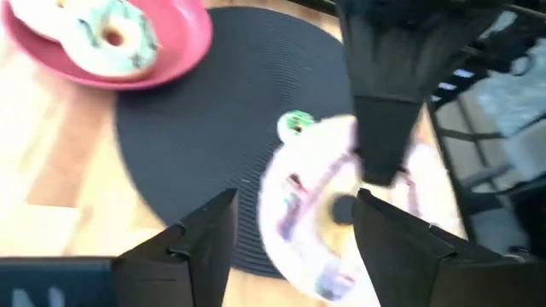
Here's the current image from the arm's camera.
The left/right gap between the gripper fingers and the white donut at x=37, y=18 measures 24 centimeters to the left.
On the wrist cam picture, the pink plate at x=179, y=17 is away from where the fingers aim, vertically, by 10 centimeters up.
In gripper coordinates, the vertical delta from the gripper's pointing axis to the white donut at x=37, y=18 is 9 centimeters up.
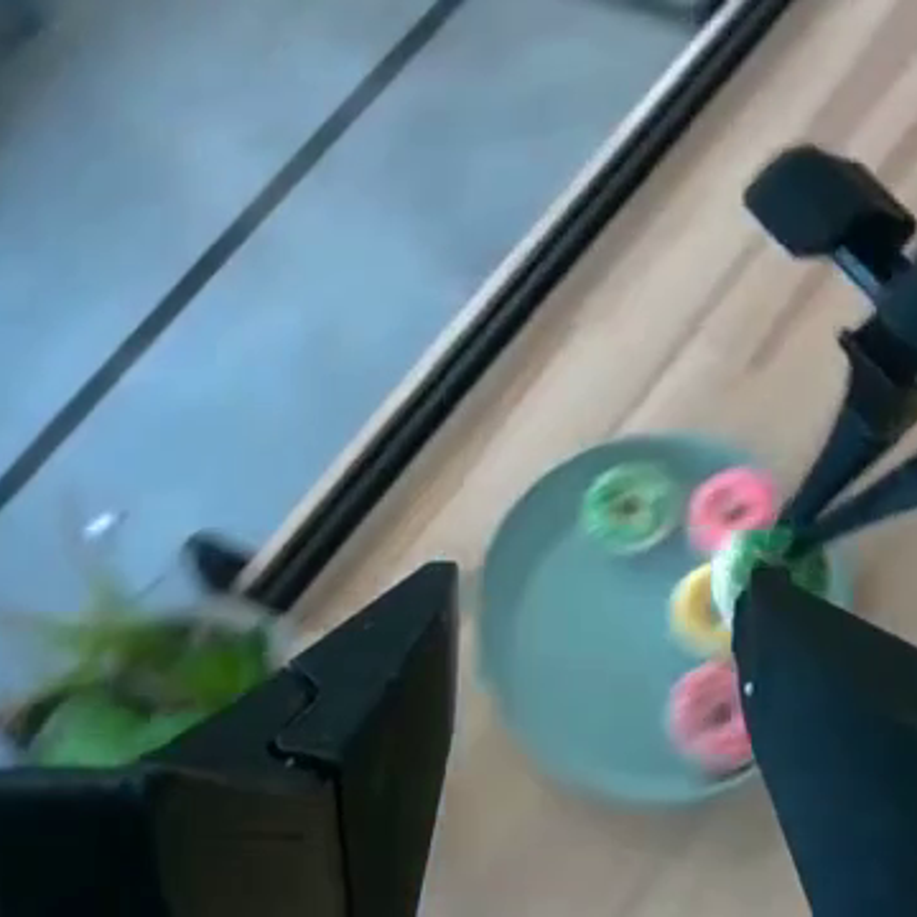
The left/right gap between the gripper fingers and the yellow donut measures 7 centimeters to the right.
On the wrist cam picture, the yellow donut is away from where the fingers aim, vertically, by 15 centimeters down.
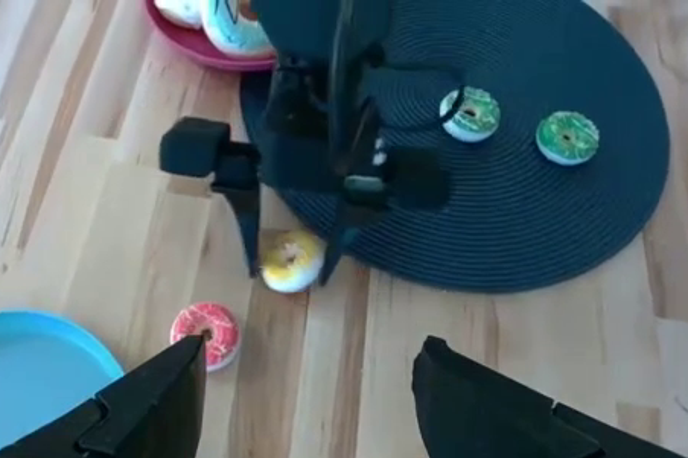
The left/right gap between the gripper fingers and the large white donut at x=236, y=35 measures 4 centimeters to the left.
On the wrist cam picture, the large white donut at x=236, y=35 is away from where the fingers aim, vertically, by 11 centimeters up.
